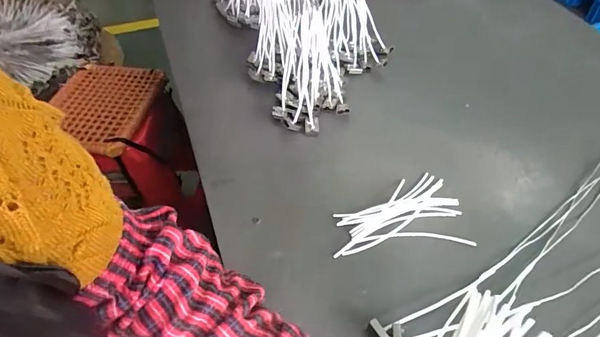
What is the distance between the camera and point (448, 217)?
23.58 inches

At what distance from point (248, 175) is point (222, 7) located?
1.947 feet

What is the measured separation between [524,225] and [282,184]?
0.399 metres

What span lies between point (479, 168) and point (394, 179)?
0.164 metres

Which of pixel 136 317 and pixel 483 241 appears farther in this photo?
pixel 483 241

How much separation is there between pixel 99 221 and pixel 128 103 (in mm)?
918

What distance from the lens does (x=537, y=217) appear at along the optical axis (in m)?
0.583

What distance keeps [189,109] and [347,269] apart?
487 millimetres

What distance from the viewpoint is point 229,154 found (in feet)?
2.400

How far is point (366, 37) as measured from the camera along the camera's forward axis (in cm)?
86.1

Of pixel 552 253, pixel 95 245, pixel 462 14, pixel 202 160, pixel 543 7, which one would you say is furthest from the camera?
pixel 462 14

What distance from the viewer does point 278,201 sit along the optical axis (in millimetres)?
646

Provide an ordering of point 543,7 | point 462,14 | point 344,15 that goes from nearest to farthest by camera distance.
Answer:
point 344,15 < point 543,7 < point 462,14

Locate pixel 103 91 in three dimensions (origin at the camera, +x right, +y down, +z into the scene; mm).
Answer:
(-534, -214, 1133)

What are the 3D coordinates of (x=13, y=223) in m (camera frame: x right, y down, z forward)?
(-0.140, 0.027, 0.209)

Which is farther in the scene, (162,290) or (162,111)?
(162,111)

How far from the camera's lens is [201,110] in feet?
2.719

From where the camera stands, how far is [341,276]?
0.551 m

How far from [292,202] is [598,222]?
0.500 meters

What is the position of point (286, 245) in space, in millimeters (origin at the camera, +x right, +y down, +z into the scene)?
(-17, 117, 589)

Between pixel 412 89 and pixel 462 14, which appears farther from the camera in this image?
pixel 462 14

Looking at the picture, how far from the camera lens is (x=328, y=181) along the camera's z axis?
0.671m

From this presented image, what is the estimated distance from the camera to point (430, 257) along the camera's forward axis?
0.553m
